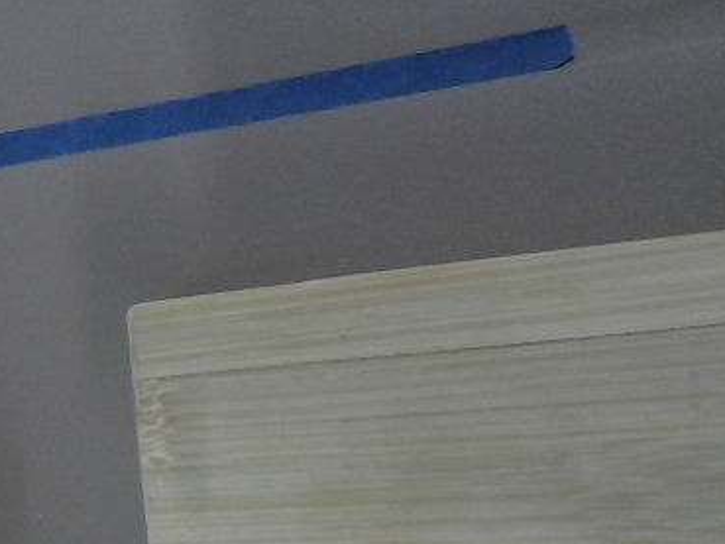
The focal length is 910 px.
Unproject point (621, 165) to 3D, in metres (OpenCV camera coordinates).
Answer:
(0.061, -0.025, 0.216)

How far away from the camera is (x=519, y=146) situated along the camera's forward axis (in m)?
0.222

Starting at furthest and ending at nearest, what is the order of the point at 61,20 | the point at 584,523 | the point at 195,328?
the point at 61,20 → the point at 195,328 → the point at 584,523

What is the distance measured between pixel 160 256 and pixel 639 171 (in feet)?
0.413

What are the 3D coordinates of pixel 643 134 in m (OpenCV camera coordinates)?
(0.066, -0.032, 0.215)

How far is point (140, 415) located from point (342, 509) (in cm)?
5.9

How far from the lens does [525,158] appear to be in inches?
8.74

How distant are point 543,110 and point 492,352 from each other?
6.0 centimetres

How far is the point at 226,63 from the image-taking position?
0.794ft

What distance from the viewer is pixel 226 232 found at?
0.793 ft

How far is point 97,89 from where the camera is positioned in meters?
0.252

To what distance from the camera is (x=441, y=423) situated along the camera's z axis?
21.2 centimetres

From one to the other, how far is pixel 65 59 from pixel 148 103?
2.9cm

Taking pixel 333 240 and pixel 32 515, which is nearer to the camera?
pixel 333 240

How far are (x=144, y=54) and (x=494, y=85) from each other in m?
0.096

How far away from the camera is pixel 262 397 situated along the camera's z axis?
22.4 cm

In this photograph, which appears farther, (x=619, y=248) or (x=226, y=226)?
(x=226, y=226)

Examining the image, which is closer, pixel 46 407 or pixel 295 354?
pixel 295 354

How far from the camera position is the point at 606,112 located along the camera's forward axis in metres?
0.217

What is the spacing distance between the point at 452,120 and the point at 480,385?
0.066 metres

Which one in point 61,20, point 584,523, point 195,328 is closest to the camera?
point 584,523

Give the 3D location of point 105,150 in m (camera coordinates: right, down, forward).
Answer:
(-0.072, -0.034, 0.252)

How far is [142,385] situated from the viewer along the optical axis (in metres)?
0.235
